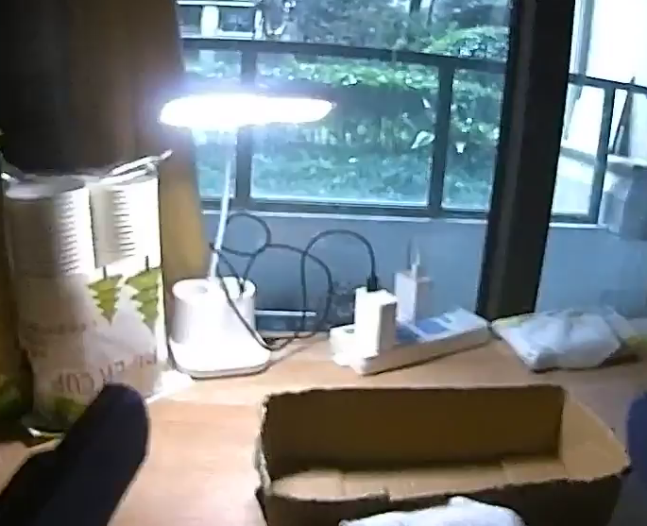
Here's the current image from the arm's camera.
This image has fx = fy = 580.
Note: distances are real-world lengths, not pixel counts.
distance between point (133, 318) and point (161, 447) ... 130 millimetres.
viewer distance to point (161, 447) ... 520 millimetres.
closer to viewer point (225, 323) vs point (512, 263) ... Point (225, 323).
camera-to-point (145, 293) distance ... 504 millimetres.
depth of point (133, 318) ... 492 millimetres.
point (603, 342) camera depth ... 653 millimetres.
